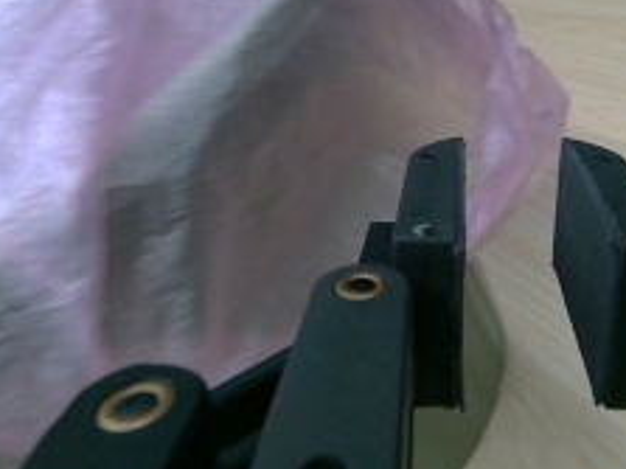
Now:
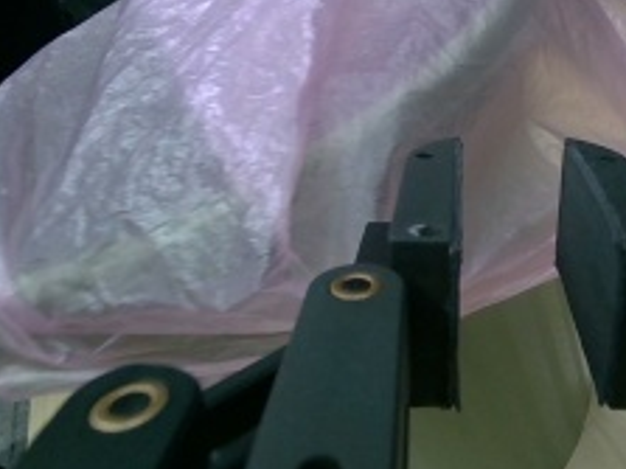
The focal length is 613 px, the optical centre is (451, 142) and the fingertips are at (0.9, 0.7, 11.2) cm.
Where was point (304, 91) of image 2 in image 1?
[102, 101]
